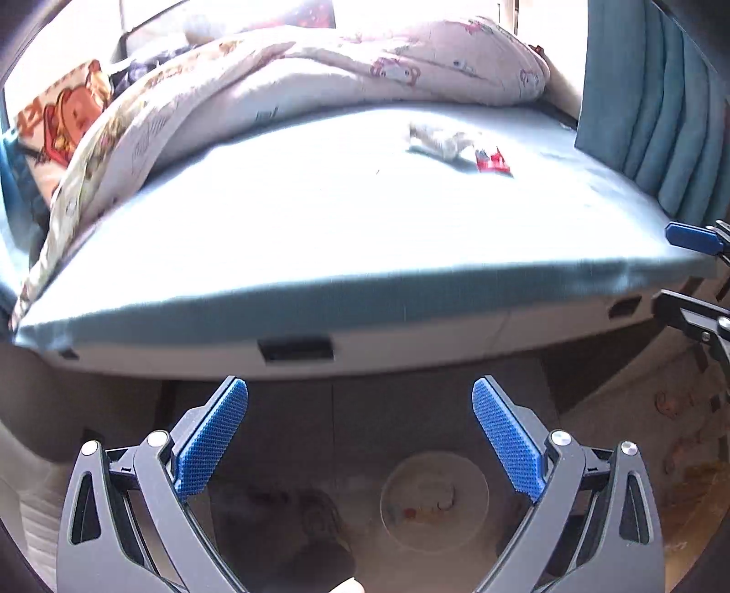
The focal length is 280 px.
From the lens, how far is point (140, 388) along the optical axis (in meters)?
0.75

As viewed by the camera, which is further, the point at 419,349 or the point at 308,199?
the point at 419,349

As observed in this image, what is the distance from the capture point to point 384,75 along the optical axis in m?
0.45

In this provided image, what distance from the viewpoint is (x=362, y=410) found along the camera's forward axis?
870 millimetres

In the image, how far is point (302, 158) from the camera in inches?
12.25

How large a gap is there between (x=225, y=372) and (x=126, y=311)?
15.6cm

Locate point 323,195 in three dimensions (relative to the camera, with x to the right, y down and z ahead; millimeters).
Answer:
(-35, -99, 244)

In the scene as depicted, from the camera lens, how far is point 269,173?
29.1 centimetres

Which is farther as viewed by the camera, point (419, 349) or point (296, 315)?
point (419, 349)

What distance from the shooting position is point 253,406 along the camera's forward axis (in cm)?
89.3

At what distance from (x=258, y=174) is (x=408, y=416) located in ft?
2.62

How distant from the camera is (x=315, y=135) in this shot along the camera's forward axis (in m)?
0.37

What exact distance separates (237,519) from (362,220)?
3.082 feet

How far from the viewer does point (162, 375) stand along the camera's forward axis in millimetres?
324

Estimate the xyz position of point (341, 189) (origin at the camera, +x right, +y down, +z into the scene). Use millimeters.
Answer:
(-19, -106, 248)

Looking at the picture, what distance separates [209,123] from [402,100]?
41.0 centimetres

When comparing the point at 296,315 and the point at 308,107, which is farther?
the point at 308,107
